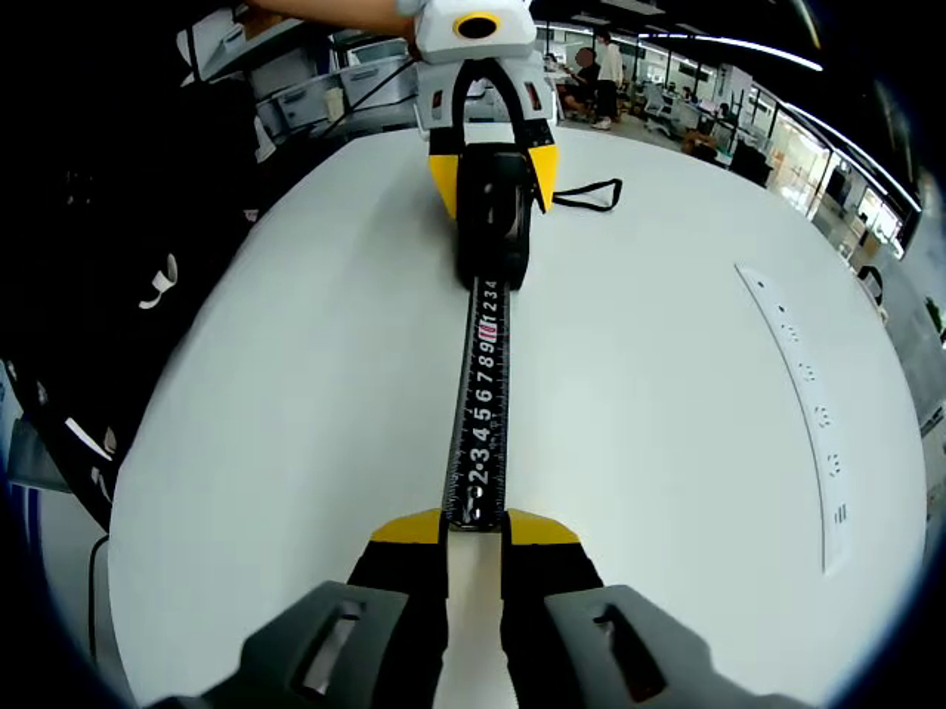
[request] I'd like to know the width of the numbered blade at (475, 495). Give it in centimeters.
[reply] Probably around 2.4 centimeters.
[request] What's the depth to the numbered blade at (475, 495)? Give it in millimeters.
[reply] Roughly 120 millimeters.
